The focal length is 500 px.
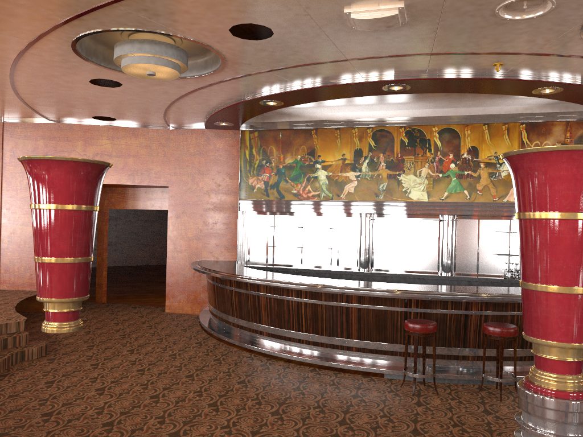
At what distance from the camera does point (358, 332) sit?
6148mm

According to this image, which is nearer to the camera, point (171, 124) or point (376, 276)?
point (376, 276)

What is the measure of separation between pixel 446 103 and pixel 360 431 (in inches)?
227

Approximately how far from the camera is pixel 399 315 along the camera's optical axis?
19.6 ft

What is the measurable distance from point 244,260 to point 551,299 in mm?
8506

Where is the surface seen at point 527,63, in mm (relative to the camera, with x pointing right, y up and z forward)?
(2592, 1781, 5545)

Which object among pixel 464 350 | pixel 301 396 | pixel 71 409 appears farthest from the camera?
pixel 464 350

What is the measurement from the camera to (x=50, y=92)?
737 centimetres

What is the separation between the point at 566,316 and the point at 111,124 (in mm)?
9373

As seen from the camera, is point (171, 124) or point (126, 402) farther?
point (171, 124)

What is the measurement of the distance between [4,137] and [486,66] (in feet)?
27.9

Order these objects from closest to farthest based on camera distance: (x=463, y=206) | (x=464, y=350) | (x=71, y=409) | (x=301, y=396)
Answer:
(x=71, y=409), (x=301, y=396), (x=464, y=350), (x=463, y=206)

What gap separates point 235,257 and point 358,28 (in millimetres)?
5880

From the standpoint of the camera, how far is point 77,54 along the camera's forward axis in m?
5.61

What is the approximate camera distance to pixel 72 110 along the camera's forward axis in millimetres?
8534

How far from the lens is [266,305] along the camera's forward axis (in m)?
6.85

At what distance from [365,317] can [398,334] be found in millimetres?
423

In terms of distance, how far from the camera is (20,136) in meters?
9.49

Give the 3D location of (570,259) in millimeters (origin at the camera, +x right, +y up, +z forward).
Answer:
(850, -105, 1540)

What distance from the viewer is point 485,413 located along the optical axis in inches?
191

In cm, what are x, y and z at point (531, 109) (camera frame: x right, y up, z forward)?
(390, 189, 821)

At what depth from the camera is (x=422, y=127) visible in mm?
8753

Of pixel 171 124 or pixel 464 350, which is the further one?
pixel 171 124
